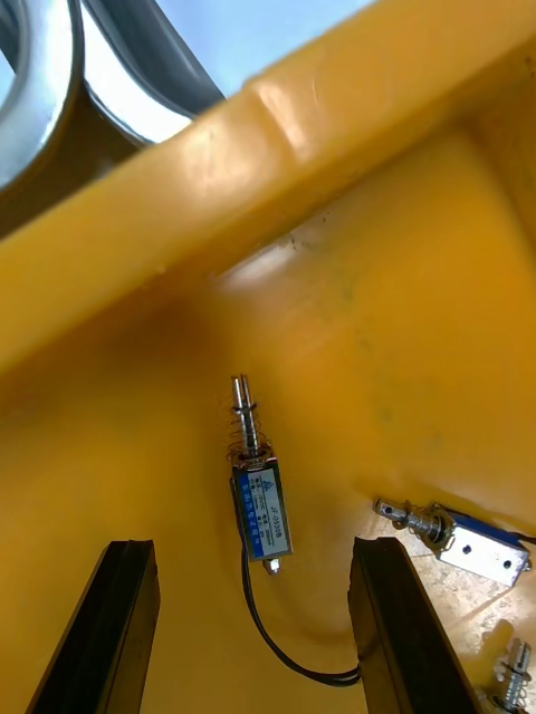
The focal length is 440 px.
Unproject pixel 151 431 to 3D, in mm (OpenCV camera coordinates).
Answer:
(-33, 26, 135)

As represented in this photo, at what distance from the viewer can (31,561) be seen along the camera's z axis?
136 mm

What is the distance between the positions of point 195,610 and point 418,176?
156mm

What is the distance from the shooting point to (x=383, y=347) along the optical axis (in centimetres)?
13.9

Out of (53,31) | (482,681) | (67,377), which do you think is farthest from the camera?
(482,681)

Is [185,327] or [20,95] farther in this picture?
[185,327]

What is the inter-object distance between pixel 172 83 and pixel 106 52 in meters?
0.020

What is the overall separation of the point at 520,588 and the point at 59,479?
164 mm

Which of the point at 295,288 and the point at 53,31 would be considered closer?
the point at 53,31

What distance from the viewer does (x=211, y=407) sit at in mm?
136

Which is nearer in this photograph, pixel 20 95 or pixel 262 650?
pixel 20 95

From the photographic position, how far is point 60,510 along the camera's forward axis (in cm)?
13.5

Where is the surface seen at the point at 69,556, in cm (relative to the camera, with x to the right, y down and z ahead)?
(-5.9, 6.6, 13.7)

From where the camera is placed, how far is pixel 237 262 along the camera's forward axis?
0.419 ft

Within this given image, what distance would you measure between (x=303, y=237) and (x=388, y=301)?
3.4cm

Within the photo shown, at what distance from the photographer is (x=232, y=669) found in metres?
0.148

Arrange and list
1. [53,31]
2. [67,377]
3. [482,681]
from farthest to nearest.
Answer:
[482,681] → [67,377] → [53,31]

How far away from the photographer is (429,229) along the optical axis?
0.136 m

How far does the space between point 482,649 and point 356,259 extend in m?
0.149

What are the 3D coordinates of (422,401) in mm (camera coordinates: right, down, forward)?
(54, 18, 143)

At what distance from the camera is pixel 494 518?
152 mm

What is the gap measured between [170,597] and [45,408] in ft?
0.241

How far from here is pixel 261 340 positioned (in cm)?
13.5
